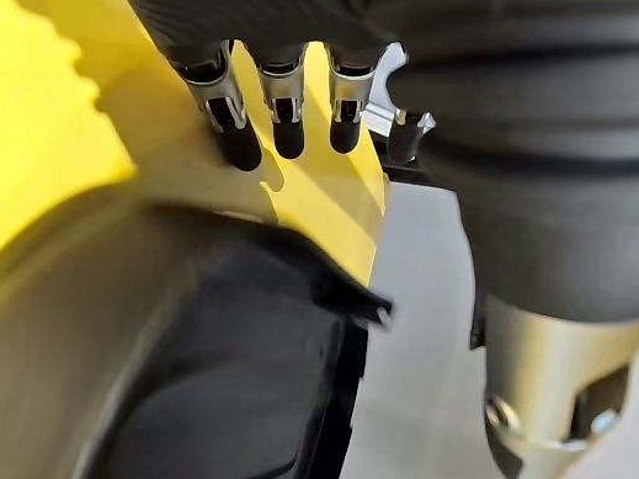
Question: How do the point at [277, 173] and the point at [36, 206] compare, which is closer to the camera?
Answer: The point at [36, 206].

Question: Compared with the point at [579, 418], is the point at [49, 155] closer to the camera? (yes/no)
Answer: No.

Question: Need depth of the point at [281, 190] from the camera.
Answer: ~25.2 centimetres.

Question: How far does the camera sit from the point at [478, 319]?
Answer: ~7.2 centimetres.

